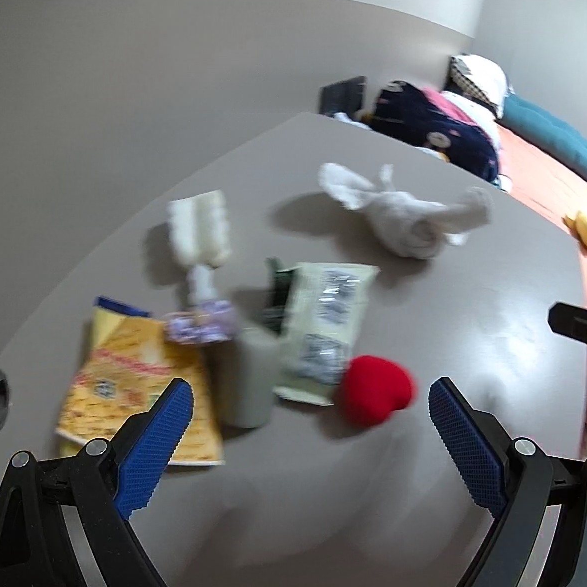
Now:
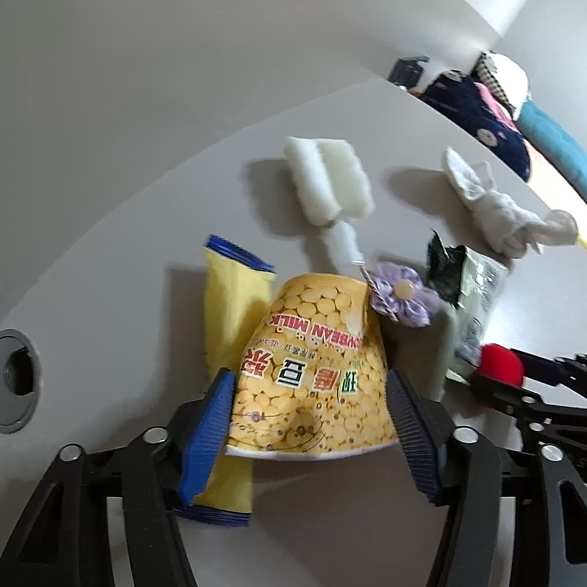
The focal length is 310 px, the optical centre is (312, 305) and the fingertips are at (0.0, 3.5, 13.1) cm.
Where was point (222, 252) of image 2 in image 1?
[106, 308]
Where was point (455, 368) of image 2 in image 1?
[304, 387]
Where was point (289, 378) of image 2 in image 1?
[102, 393]
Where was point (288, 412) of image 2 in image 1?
[102, 416]
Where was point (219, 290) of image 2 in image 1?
[92, 334]
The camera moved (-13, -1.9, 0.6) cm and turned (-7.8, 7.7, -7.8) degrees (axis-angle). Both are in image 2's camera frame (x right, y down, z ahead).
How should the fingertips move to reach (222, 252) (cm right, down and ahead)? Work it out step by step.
In image 1: (106, 308)
Lens distortion: too large to triangulate
Estimated depth ≈ 16.3 cm
Right of the camera ≈ -5.0 cm
Down from the camera ≈ -2.9 cm
Offset = (right, down, depth) − fingertips = (-5.0, -2.9, 16.3) − (0.0, 3.5, 13.1) = (-5.0, -6.4, 3.2) cm
Between the fingers? no
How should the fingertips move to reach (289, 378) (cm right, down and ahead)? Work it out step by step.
In image 1: (102, 393)
Lens distortion: too large to triangulate
Estimated depth ≈ 12.7 cm
Right of the camera = (x − centre x) × depth / focal length = (289 − 312) × 12.7 / 310 = -0.9 cm
Down from the camera = (y − centre y) × depth / focal length = (378 − 305) × 12.7 / 310 = 3.0 cm
Offset = (right, down, depth) − fingertips = (-0.9, 3.0, 12.7) − (0.0, 3.5, 13.1) = (-0.9, -0.5, -0.4) cm
Between the fingers? yes
